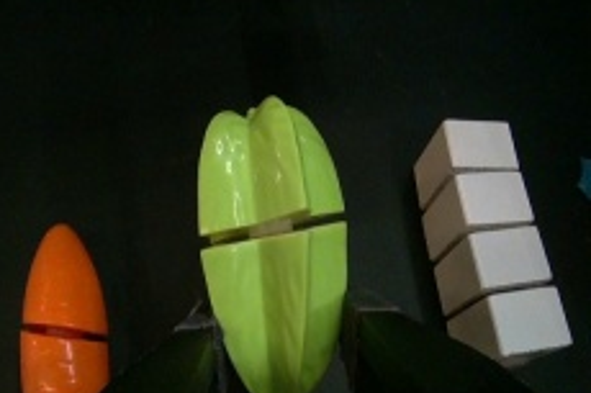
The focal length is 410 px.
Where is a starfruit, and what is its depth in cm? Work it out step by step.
Pixel: (271, 196)
Edges: (201, 261), (345, 250)
Span in the image = √((345 - 201)² + (261 - 250)²) = 144 px
True span ≈ 4.4 cm
Depth = focal length · true span / span in the image = 410 · 4.4 / 144 = 12.5 cm
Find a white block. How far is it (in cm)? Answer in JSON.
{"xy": [479, 265], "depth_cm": 18.1}
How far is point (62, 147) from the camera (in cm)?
21.6
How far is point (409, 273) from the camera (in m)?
0.215
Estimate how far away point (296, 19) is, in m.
0.260
